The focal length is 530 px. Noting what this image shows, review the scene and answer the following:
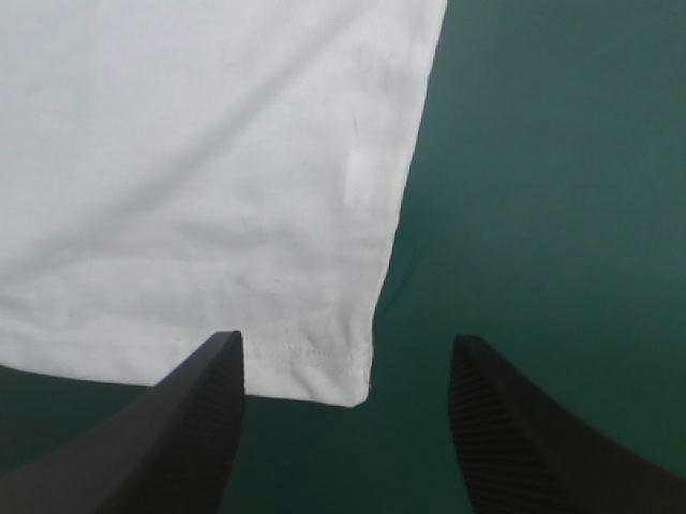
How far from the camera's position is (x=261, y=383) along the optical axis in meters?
0.215

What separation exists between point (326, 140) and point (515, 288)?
96mm

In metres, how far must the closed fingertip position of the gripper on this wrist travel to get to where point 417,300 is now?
0.098

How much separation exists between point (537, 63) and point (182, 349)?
0.177 meters

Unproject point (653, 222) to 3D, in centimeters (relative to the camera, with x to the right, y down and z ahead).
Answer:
(12.3, -0.4, 21.0)

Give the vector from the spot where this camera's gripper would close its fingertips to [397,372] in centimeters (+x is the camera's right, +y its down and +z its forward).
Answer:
(2.2, 2.6, 9.8)

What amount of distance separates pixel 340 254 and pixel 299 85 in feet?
0.220

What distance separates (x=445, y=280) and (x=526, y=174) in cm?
5.2

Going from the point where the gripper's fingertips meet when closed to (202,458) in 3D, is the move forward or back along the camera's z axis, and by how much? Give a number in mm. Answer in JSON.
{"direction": "back", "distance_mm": 30}

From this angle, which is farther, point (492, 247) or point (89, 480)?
point (492, 247)

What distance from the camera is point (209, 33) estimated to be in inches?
7.62

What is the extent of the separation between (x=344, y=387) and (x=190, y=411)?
0.449 feet

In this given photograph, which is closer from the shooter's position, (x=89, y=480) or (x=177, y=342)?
(x=89, y=480)

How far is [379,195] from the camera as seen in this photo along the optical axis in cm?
20.7

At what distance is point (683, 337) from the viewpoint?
8.62 inches

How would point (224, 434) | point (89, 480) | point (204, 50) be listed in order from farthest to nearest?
point (204, 50) > point (224, 434) > point (89, 480)

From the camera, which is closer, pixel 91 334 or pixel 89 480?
pixel 89 480

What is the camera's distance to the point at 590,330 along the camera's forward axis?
0.218m

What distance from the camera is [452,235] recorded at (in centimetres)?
21.1

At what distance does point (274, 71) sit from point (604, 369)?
0.587 feet

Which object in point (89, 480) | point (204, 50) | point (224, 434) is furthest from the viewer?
point (204, 50)

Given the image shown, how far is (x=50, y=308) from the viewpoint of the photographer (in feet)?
0.693

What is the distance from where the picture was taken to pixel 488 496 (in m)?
0.097

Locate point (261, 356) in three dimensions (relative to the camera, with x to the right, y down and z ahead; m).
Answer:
(-0.033, 0.050, 0.215)

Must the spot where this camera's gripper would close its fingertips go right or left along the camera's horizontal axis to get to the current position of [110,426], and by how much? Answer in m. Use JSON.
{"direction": "left", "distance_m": 0.036}

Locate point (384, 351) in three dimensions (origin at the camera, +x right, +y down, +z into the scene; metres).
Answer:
(0.018, 0.050, 0.219)

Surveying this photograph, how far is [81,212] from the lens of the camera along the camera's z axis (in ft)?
0.674
